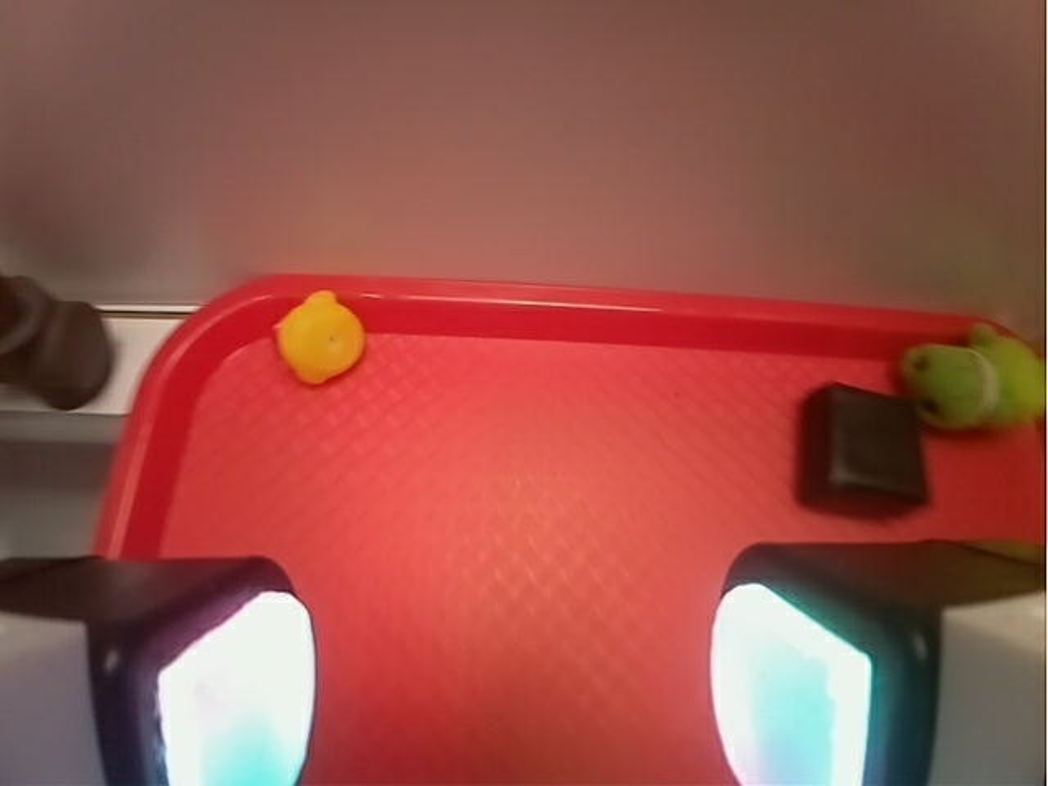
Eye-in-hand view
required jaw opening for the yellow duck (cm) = 3.2
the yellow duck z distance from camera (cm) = 21.0
